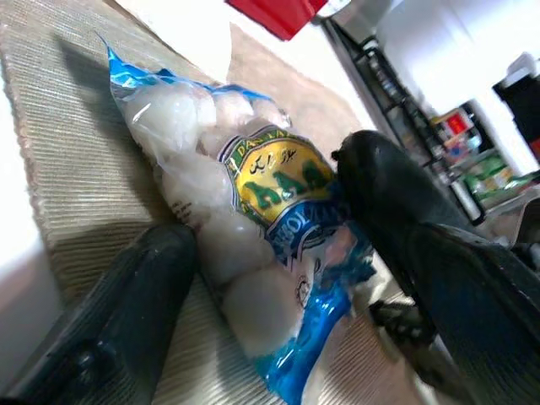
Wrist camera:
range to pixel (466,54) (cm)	48
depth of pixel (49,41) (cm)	11
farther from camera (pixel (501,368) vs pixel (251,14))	pixel (251,14)
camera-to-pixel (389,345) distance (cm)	19
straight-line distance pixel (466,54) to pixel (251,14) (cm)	36
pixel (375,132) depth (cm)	14
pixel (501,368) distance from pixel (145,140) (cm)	11
